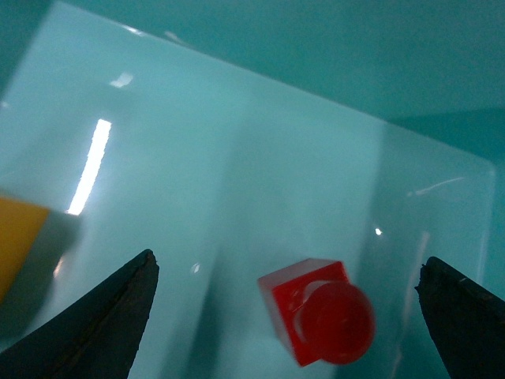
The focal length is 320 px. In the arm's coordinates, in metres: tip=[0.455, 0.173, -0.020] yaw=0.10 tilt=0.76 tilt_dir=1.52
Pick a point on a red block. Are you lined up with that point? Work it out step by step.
Red block: at (320, 312)
Where the gripper would land, going straight down: (260, 268)
Error right in the image ≈ 0.009 m
Error up in the image ≈ -0.012 m
Image right, in the arm's axes = (cos(yaw), sin(yaw)) = (cos(0.10), sin(0.10)) = (0.995, 0.100)
Image up, in the arm's axes = (-sin(yaw), cos(yaw)) = (-0.100, 0.995)
Move = error right × image right + error up × image up = 0.009 × (0.995, 0.100) + (-0.012) × (-0.100, 0.995) = (0.010, -0.011) m
Goal = tip + move = (0.455, 0.173) + (0.010, -0.011) = (0.465, 0.162) m
Length of the move = √(0.010² + (-0.011)²) = 0.015 m
Lined up (within 0.02 m)? 0.015 < 0.02, so yes
